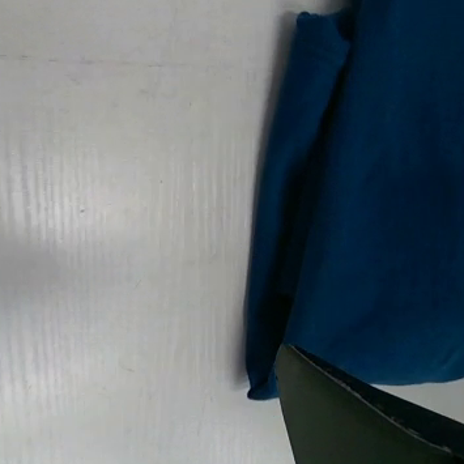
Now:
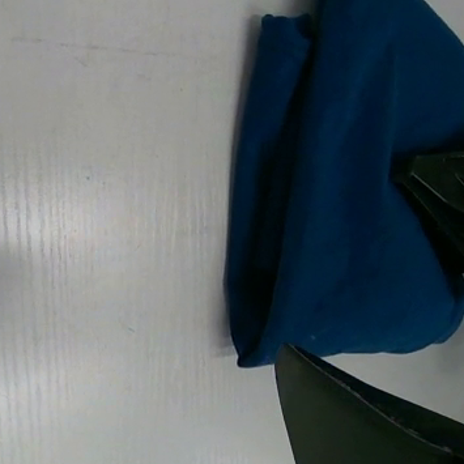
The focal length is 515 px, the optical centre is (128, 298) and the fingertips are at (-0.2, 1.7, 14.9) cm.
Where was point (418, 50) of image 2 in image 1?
out of view
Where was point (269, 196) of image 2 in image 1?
[295, 219]
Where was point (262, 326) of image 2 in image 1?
[274, 351]
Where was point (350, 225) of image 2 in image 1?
[384, 250]
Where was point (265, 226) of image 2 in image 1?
[288, 253]
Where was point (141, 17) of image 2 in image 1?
[143, 24]
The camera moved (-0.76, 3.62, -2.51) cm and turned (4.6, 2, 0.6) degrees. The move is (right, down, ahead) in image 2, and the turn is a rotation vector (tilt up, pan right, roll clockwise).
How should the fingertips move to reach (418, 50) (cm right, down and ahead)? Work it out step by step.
In image 1: out of view, so can't triangulate
Depth ≈ 27.8 cm
Right of the camera ≈ 15.9 cm
Down from the camera ≈ -13.6 cm
Offset = (right, down, depth) − fingertips = (15.9, -13.6, 27.8) − (-0.2, 1.7, 14.9) = (16.1, -15.3, 12.9) cm
Between the fingers? no
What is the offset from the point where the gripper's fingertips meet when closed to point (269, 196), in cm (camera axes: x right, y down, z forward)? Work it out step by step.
In image 1: (295, 219)
Lens distortion: small
With the camera's turn undone = (295, 219) rotated by (-4.6, -2, -0.6) degrees = (273, 260)
Shift in y = 260 − 196 = 64 px
Pixels from centre = 260 − 298 = -38 px
Depth = (focal length × move down − pixels from centre × move ahead) ÷ shift = (515 × 3.62 − (-38) × (-2.51)) ÷ 64 = (1864.3 − 95.38) ÷ 64 = 1768.92 ÷ 64 = 27.6 cm
Right of the camera = (x − centre x) × depth ÷ focal length = (269 − 128) × 27.6 ÷ 515 = 7.6 cm
Down from the camera = (y − centre y) × depth ÷ focal length = (196 − 298) × 27.6 ÷ 515 = -5.5 cm
Offset = (right, down, depth) − fingertips = (7.6, -5.5, 27.6) − (-0.2, 1.7, 14.9) = (7.8, -7.2, 12.7) cm
Between the fingers? no
